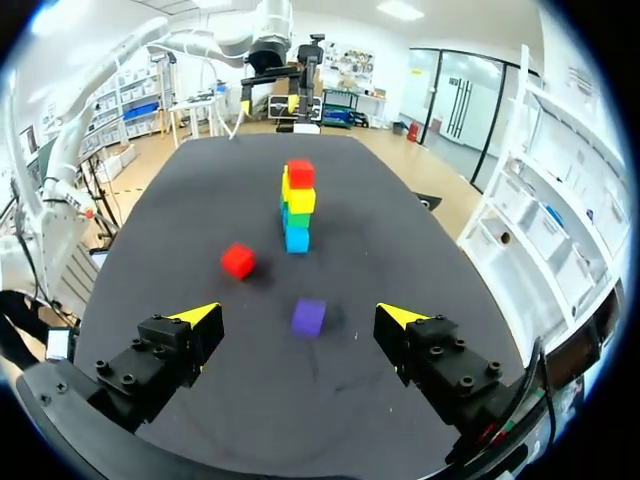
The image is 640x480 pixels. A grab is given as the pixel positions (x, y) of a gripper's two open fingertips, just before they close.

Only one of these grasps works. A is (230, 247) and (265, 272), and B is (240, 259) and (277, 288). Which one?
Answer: A

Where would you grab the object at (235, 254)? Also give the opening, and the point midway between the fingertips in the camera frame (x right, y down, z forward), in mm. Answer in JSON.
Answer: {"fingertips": [[216, 276], [260, 253]], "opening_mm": 70, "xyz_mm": [-91, 42, 271]}

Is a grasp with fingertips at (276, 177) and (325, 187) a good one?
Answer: Yes

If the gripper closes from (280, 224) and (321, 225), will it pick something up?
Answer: No

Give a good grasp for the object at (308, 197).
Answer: [[280, 189], [320, 190]]

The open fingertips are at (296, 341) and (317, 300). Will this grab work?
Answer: Yes

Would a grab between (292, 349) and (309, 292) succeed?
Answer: Yes

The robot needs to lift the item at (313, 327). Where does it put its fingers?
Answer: [[284, 316], [330, 324]]

